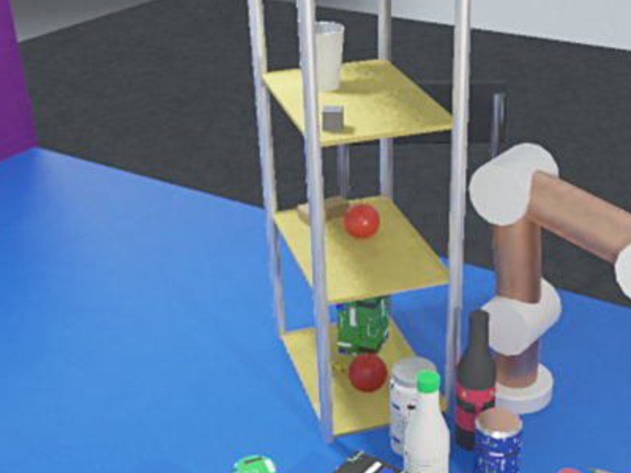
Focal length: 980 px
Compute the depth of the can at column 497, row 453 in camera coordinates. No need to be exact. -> 1.3 m
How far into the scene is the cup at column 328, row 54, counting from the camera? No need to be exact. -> 1.5 m
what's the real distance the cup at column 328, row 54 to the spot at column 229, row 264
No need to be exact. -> 0.7 m
